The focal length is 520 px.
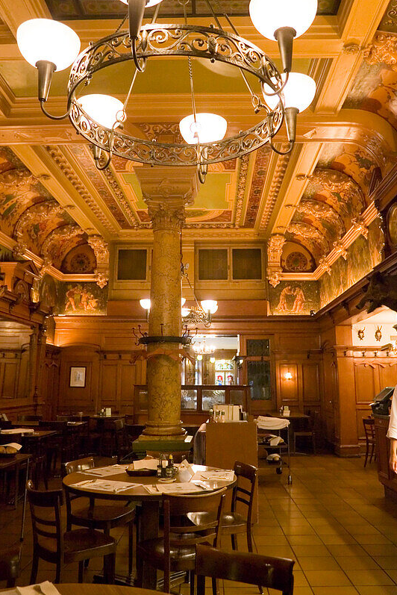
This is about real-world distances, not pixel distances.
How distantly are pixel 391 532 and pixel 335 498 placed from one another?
196cm

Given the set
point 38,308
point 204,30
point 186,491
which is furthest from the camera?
point 38,308

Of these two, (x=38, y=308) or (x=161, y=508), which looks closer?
(x=161, y=508)

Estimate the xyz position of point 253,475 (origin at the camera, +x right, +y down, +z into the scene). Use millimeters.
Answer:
(483, 1548, 4660)

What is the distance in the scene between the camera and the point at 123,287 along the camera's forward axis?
14.7 meters

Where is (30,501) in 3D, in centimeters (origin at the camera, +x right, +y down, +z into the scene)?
(-115, 140, 370)

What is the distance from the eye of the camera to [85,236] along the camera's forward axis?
1468cm

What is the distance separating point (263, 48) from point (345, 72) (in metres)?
1.26

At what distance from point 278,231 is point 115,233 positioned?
4510 millimetres

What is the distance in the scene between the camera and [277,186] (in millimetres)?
10648

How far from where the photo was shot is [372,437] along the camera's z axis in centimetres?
1107

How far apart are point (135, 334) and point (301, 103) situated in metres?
10.7

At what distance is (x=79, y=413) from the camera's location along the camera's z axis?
551 inches

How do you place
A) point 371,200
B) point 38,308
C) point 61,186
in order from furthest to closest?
point 38,308, point 61,186, point 371,200

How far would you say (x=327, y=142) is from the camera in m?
8.40

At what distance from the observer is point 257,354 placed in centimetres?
1453

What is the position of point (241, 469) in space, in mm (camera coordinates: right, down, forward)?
(385, 1523, 4741)

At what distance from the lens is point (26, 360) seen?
1237 centimetres

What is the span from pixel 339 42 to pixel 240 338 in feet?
32.7

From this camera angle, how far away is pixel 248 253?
1456 cm

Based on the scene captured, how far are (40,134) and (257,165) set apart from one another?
430cm

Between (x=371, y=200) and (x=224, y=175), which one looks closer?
(x=371, y=200)
